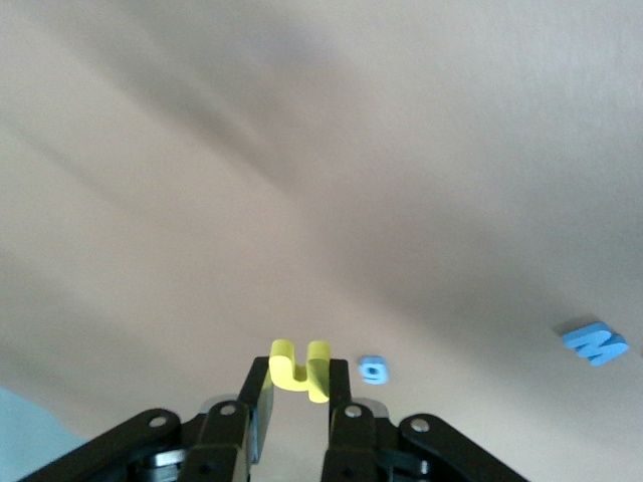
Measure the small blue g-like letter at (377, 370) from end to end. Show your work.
True span ≈ 2.7 cm
Endpoints: (359, 370), (388, 370)
Apparent span = 388 - 359 = 29 px
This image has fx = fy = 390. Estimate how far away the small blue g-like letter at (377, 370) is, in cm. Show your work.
Depth = focal length · true span / apparent span = 390 · 2.7 / 29 = 36.3 cm
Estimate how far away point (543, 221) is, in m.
0.247
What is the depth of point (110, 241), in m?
0.337
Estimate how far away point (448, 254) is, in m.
0.277
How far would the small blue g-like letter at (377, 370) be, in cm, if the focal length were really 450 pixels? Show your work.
Depth = focal length · true span / apparent span = 450 · 2.7 / 29 = 41.9 cm
